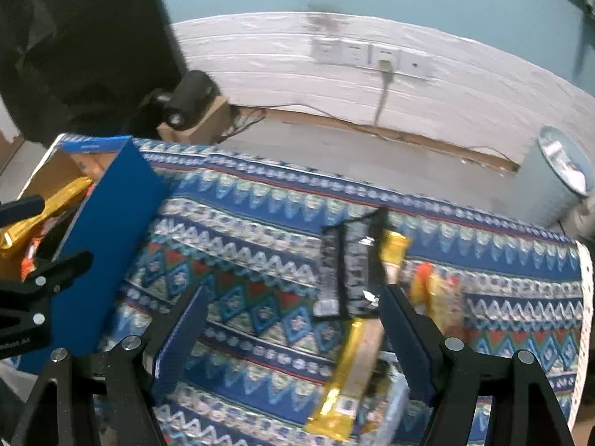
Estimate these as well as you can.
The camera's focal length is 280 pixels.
What's the span of the black snack bag at x=351, y=274 along its longest direction?
0.095 metres
